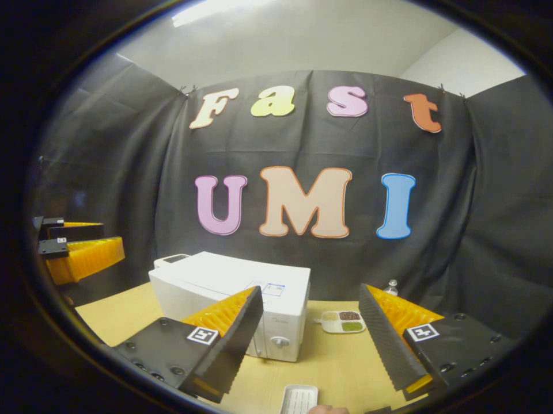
does the point at column 196, row 176 exceed 490 mm in distance from the camera
Answer:
Yes.
Roughly how far is the point at column 281, row 74 from the white box-shaped microwave oven seen at column 284, row 313 in the actual scene in millimetres?
Answer:
My estimate is 1230 mm.
Which is closer: the white box-shaped microwave oven seen at column 284, row 313, the point at column 240, row 122?
Answer:
That's the white box-shaped microwave oven seen at column 284, row 313.
